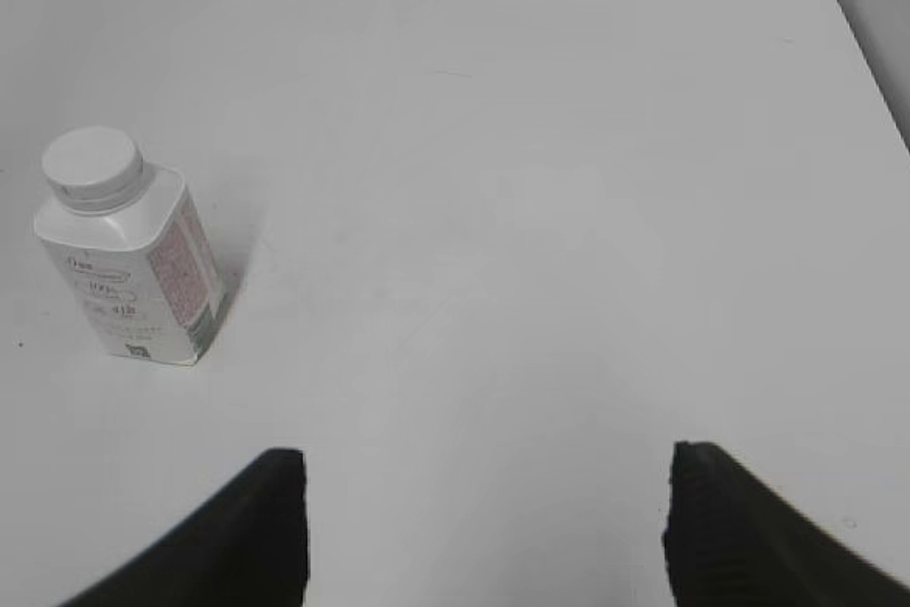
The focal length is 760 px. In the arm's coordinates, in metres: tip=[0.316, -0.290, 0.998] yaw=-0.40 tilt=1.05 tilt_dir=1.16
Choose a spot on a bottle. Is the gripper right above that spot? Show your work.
Bottle: at (137, 280)
Spot straight below the gripper: below the picture
Gap right in the picture ≈ -0.158 m
Gap up in the picture ≈ 0.188 m
Picture right, in the arm's axes = (cos(yaw), sin(yaw)) = (cos(-0.40), sin(-0.40)) = (0.921, -0.389)
Picture up, in the arm's axes = (-sin(yaw), cos(yaw)) = (0.389, 0.921)
Move = gap right * picture right + gap up * picture up = -0.158 * (0.921, -0.389) + 0.188 * (0.389, 0.921) = (-0.072, 0.235) m
New position = tip + move = (0.316, -0.290) + (-0.072, 0.235) = (0.244, -0.055) m
Distance to move = sqrt((-0.072)^2 + 0.235^2) = 0.246 m
Lined up (within 0.02 m)? 0.246 >= 0.02, so no
